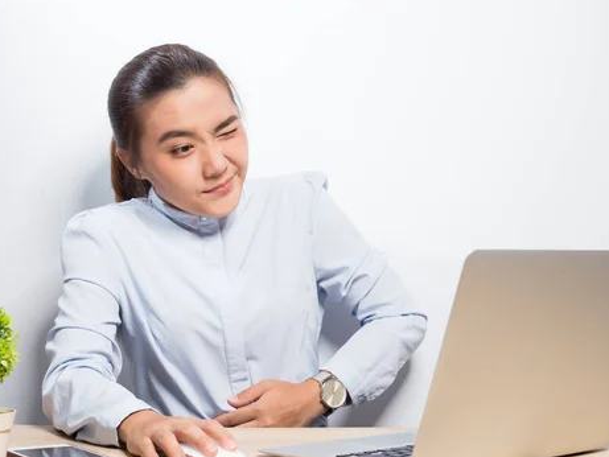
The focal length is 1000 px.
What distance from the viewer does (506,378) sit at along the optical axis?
3.40 ft

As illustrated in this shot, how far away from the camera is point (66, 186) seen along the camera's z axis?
2123mm

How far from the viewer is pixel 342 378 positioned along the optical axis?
1898 mm

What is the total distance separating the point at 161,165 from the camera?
1835mm

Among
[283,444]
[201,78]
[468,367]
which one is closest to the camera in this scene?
[468,367]

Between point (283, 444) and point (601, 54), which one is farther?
point (601, 54)

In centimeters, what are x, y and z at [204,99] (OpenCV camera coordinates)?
(-18, -24, 183)

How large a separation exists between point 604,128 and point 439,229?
0.42 m

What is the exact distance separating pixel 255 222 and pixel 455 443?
3.52 ft

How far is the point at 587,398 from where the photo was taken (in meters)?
1.16

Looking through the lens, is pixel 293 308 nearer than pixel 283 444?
No

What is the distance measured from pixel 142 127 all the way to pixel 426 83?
2.18 ft

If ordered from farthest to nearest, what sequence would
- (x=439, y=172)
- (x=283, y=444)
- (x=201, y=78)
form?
(x=439, y=172) > (x=201, y=78) > (x=283, y=444)

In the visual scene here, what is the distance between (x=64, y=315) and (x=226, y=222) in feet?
1.40

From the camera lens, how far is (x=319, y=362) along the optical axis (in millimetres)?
2143

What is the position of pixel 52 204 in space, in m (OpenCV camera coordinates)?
(-0.54, -0.05, 2.12)

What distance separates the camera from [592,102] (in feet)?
7.25

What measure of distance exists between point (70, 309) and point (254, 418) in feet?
1.27

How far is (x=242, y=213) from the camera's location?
6.66 ft

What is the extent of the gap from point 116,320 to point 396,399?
0.71 metres

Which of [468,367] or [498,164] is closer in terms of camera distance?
[468,367]

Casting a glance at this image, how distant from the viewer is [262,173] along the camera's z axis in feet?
7.09

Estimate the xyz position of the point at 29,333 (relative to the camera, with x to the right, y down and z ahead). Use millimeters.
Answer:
(-591, 226, 2138)
